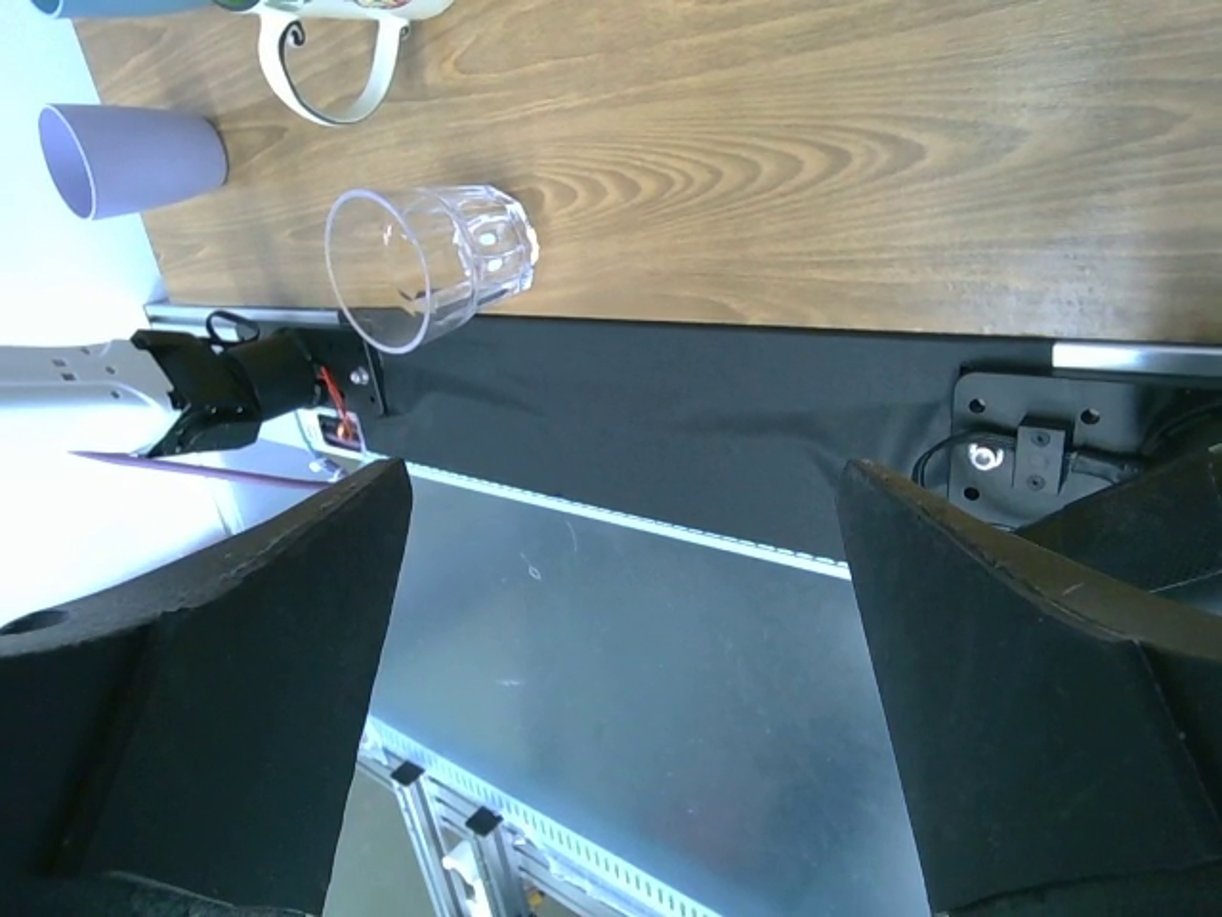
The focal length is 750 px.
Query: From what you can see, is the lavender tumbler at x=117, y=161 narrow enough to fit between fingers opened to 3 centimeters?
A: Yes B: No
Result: B: No
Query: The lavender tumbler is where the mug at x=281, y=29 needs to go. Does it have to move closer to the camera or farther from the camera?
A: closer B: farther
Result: B: farther
